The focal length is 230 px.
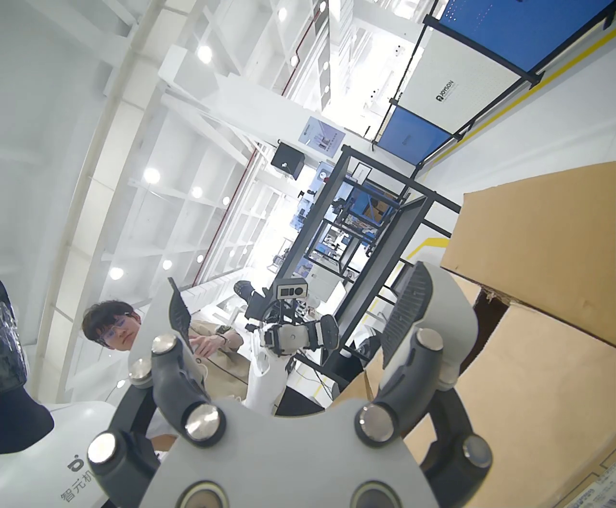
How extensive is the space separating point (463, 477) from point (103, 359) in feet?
18.195

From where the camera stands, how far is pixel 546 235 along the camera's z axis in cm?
18.7

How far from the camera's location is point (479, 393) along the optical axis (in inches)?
7.44

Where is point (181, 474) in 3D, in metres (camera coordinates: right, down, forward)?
(-0.026, 0.048, 0.048)

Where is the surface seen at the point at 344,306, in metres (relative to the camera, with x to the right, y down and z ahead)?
(0.216, 0.265, 1.167)

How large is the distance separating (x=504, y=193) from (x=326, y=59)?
574.5cm

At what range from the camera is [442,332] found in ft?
0.246

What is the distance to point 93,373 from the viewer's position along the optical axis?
3865 millimetres

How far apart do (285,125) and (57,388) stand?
5.270 metres

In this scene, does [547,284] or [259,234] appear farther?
[259,234]

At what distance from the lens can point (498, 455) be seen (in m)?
0.146

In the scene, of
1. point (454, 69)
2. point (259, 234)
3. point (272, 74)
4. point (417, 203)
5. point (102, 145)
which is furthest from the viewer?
point (259, 234)

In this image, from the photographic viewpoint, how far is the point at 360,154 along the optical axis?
798 millimetres

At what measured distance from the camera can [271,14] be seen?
3408 millimetres

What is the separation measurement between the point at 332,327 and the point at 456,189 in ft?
7.957

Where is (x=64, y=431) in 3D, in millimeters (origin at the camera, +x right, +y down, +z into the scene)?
(-389, 291, 347)

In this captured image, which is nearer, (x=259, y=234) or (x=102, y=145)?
(x=102, y=145)

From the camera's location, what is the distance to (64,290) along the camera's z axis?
3109 millimetres

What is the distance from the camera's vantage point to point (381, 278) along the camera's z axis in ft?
2.710

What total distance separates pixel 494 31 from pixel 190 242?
5358 millimetres

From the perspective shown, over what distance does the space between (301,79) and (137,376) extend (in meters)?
5.412

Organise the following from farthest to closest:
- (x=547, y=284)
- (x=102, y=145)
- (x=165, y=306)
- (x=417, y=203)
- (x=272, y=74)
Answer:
1. (x=272, y=74)
2. (x=102, y=145)
3. (x=417, y=203)
4. (x=547, y=284)
5. (x=165, y=306)

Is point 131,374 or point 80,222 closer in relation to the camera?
point 131,374
